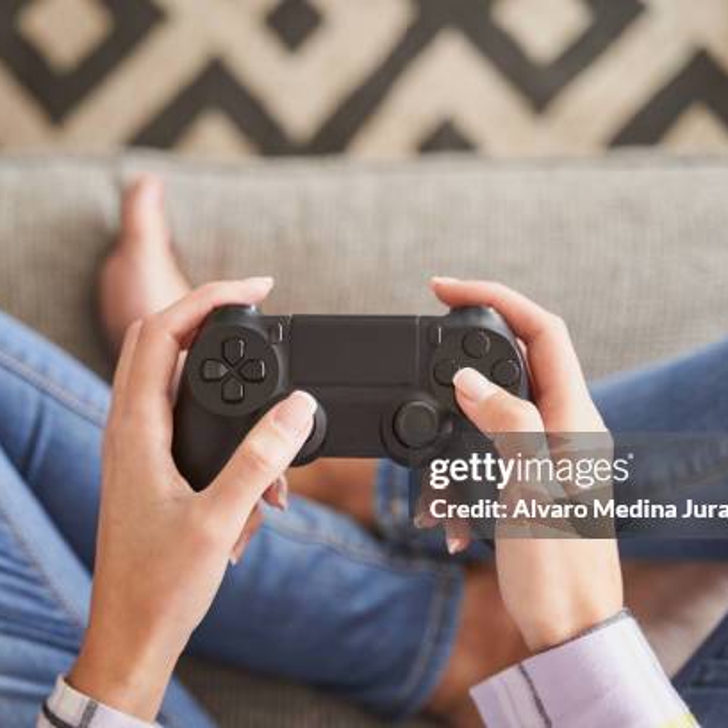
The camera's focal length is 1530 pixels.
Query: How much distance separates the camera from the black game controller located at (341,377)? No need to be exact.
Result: Estimated at 68cm.
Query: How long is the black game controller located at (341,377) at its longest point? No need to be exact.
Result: Somewhere around 15cm.
